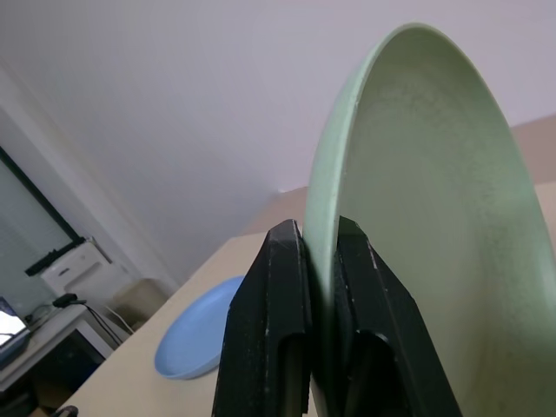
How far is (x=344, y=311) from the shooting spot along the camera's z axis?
0.205ft

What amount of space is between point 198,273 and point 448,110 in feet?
2.221

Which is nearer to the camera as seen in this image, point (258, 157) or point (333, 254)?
point (333, 254)

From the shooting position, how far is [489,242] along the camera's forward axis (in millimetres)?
192

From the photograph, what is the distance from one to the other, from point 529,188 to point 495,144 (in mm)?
32

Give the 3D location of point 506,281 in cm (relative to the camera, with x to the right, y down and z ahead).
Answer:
(12.8, 4.1, 18.8)

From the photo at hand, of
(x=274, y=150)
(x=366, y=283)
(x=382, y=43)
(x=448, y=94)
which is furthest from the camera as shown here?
(x=274, y=150)

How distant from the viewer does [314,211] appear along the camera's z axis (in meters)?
0.077

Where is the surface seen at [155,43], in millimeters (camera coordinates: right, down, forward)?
(-295, -415, 852)

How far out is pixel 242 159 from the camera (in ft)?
3.042

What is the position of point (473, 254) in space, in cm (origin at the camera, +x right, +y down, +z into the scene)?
(10.8, 2.5, 18.5)

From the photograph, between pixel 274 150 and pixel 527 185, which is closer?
pixel 527 185

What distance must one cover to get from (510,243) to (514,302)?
3.2 cm

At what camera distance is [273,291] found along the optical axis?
0.206ft

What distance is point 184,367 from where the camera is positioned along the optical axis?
45.6cm

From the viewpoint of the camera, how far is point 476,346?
0.541ft

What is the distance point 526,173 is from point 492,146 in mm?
25

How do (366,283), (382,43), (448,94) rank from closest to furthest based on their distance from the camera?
(366,283), (382,43), (448,94)

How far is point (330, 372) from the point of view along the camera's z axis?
0.214ft

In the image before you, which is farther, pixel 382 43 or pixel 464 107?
pixel 464 107

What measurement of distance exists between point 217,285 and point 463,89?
509 millimetres

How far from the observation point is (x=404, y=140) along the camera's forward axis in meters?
0.147

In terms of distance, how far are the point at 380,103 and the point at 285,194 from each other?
2.506 ft
